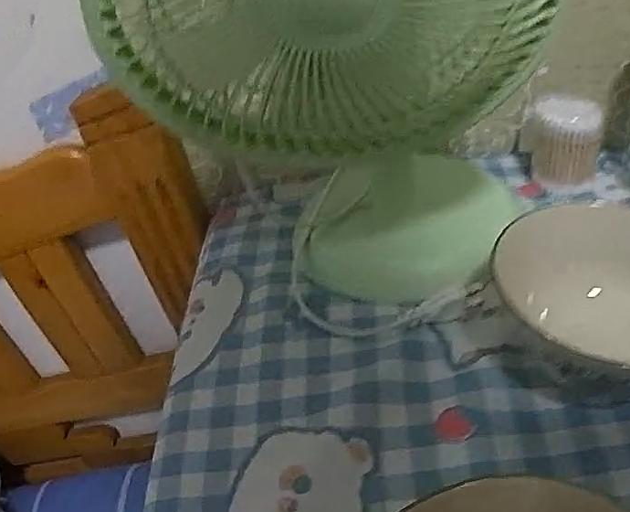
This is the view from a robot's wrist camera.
Input: Estimate the depth separation of the surface at x=161, y=310 relative to the surface at x=426, y=272.
Output: by 0.231 m
Input: In the actual world, the surface at x=426, y=272 is how far from the surface at x=362, y=122?
Output: ~0.137 m
Input: Which of the surface at x=362, y=122 and the surface at x=130, y=133 is at the greater distance from the camera?
Output: That's the surface at x=130, y=133.
Input: what depth is the surface at x=342, y=283 at
Output: Maybe 0.380 m.
Input: How far away from the viewer does the surface at x=393, y=68 sit?
Output: It's about 0.232 m away.
Input: What is the depth value of the surface at x=432, y=187?
Output: Approximately 0.425 m.
Input: Measure the surface at x=393, y=68 to the surface at x=130, y=133, straight line.
Output: Just about 0.280 m.
Input: how far is the surface at x=161, y=310 from the surface at x=432, y=187 in real life
Output: Straight line: 0.320 m.
